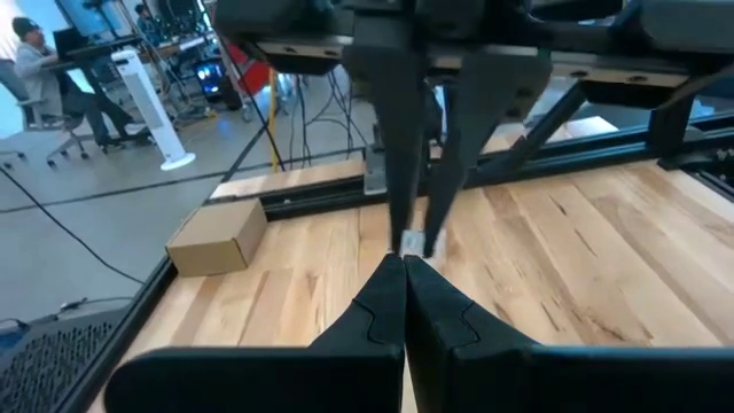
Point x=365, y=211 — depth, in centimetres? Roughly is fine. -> 57 cm
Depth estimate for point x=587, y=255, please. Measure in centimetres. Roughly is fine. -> 41 cm
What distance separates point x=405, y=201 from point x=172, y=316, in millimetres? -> 432 mm
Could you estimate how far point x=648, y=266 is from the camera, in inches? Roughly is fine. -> 15 in
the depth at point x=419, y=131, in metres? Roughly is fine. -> 0.14 m
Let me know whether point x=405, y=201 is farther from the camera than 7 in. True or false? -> False
